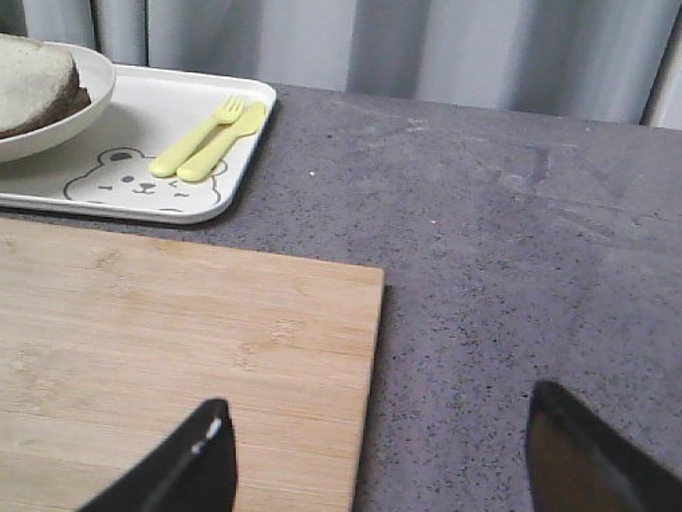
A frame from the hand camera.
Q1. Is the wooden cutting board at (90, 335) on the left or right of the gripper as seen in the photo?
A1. left

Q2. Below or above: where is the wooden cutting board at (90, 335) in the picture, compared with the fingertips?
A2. above

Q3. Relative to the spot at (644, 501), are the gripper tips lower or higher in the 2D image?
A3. higher

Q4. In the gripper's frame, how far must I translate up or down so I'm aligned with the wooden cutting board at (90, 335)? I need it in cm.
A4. down: 9.5

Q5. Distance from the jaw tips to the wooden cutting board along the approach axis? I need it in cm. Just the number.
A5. 22.4

